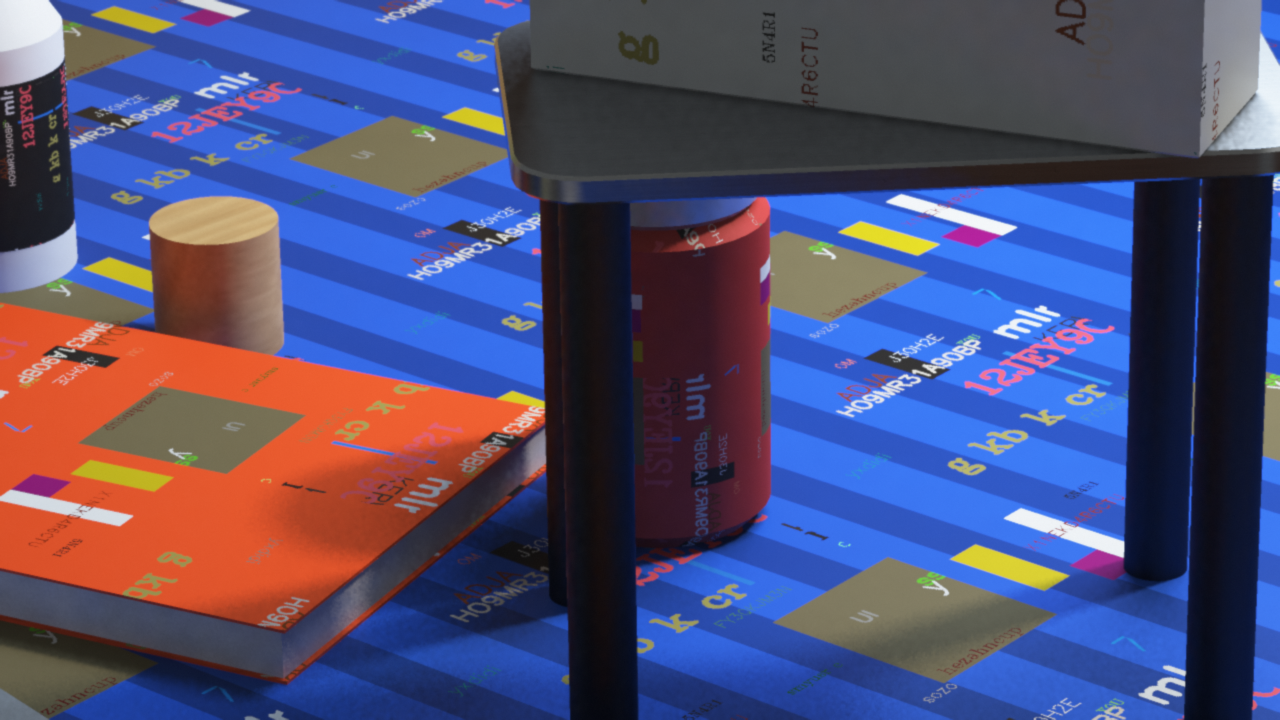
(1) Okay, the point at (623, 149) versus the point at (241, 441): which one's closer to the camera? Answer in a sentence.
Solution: It looks like the point at (623, 149) is nearer.
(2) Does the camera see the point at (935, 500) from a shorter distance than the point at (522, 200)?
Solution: yes
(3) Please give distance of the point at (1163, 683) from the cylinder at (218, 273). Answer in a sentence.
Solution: I'd say 0.37 meters.
